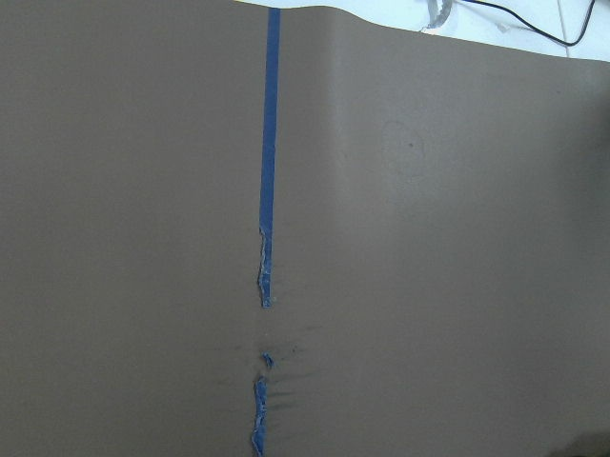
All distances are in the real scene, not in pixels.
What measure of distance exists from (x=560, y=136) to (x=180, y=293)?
0.37 meters

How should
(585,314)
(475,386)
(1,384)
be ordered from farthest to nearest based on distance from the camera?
(585,314) → (475,386) → (1,384)

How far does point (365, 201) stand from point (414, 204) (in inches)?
1.66

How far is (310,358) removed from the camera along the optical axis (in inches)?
12.42

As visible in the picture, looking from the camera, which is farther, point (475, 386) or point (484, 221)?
point (484, 221)

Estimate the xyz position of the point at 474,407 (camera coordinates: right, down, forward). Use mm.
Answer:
(126, 132, 332)

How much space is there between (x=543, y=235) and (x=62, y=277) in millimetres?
380

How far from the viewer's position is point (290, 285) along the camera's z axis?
32.6 centimetres

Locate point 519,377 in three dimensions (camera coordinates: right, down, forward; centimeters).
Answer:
(16.7, 11.4, 34.6)

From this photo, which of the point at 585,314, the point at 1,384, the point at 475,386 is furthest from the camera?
the point at 585,314

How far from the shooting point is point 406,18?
545 mm

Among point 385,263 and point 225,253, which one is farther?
point 385,263

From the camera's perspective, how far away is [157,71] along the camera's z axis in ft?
1.13

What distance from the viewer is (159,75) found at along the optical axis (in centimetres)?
34.5

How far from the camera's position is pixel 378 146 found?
0.37 meters

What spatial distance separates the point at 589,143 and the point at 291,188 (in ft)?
0.97

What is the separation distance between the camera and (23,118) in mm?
315

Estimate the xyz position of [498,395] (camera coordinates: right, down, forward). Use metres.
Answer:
(0.148, 0.126, 0.338)

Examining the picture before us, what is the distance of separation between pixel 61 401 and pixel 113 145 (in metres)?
0.18

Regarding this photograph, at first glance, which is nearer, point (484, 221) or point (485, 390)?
point (485, 390)

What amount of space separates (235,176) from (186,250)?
0.222ft

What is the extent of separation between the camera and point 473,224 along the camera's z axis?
372 millimetres

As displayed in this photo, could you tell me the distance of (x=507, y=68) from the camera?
42.4cm
